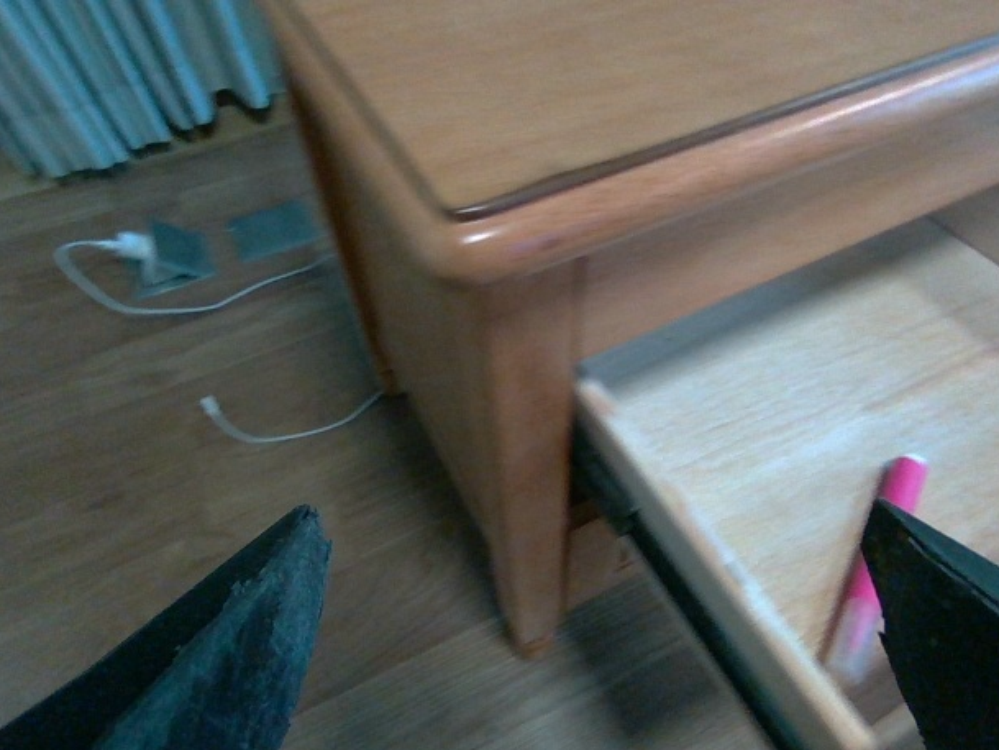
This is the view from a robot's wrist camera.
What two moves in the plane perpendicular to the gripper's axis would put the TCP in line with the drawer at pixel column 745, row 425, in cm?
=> To center the drawer at pixel column 745, row 425 on the tool axis, the gripper moves 12.5 centimetres to the right and 13.6 centimetres down.
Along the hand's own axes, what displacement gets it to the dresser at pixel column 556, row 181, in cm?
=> Shift 0.2 centimetres to the right, 2.8 centimetres up and 13.1 centimetres forward.
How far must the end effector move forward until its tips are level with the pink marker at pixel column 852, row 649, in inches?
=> About 4.9 inches along the axis.
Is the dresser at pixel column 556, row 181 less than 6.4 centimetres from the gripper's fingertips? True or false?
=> false
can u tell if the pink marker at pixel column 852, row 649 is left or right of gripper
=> Easy: right.
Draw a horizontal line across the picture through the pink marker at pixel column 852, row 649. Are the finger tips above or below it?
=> The finger tips appear above the pink marker at pixel column 852, row 649 in the picture.
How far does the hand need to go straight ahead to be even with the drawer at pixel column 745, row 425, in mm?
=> Around 251 millimetres forward.
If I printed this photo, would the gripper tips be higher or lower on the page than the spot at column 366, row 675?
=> In the photo, the gripper tips appear higher than the spot at column 366, row 675.
